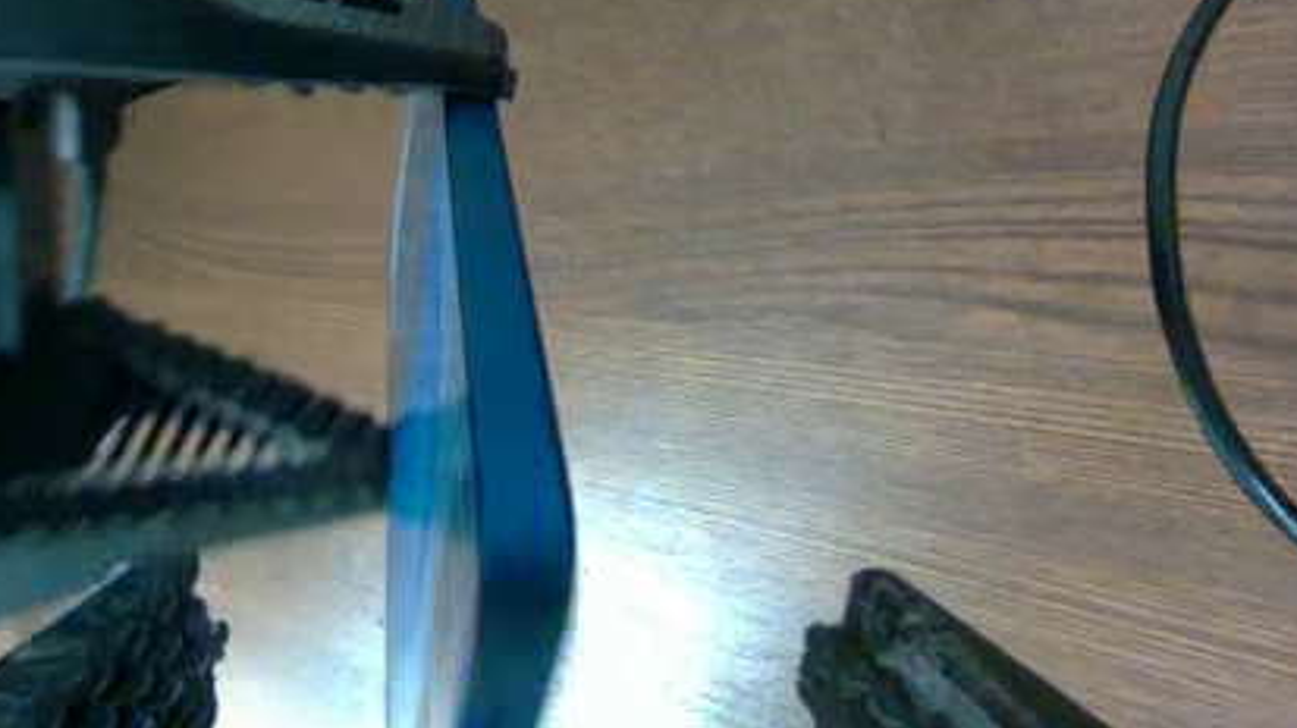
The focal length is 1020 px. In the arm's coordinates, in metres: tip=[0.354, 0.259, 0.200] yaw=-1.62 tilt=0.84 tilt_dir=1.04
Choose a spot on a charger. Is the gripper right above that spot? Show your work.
Charger: at (1169, 274)
Going straight down, the gripper lands at: (522, 611)
Gap right in the picture ≈ 0.006 m
Gap up in the picture ≈ 0.017 m
Picture right, in the arm's axes = (cos(yaw), sin(yaw)) = (cos(-1.62), sin(-1.62)) = (-0.049, -0.999)
Picture up, in the arm's axes = (-sin(yaw), cos(yaw)) = (0.999, -0.049)
Move = gap right · picture right + gap up · picture up = 0.006 · (-0.049, -0.999) + 0.017 · (0.999, -0.049) = (0.017, -0.007) m
Goal = tip + move = (0.354, 0.259) + (0.017, -0.007) = (0.371, 0.252) m
Distance to move = √(0.017² + (-0.007)²) = 0.018 m
Lined up (within 0.02 m)? 0.018 < 0.02, so yes
